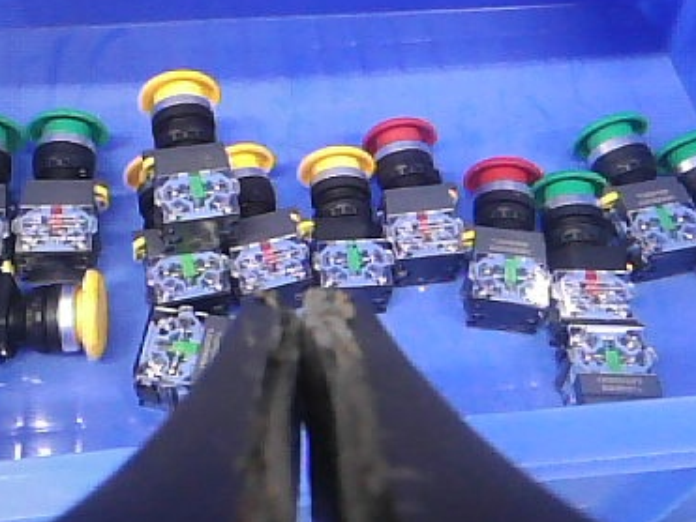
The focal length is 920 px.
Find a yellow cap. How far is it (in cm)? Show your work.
Location: (173, 83)
Endpoints: (140, 94), (216, 84)
Span in the image = sqrt((216 - 140)^2 + (94 - 84)^2) = 77 px
Actual span ≈ 3.6 cm
Depth = focal length * actual span / span in the image = 920 * 3.6 / 77 = 43.0 cm
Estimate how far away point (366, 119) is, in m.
0.495
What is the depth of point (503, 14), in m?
0.547
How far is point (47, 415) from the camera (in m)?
0.386
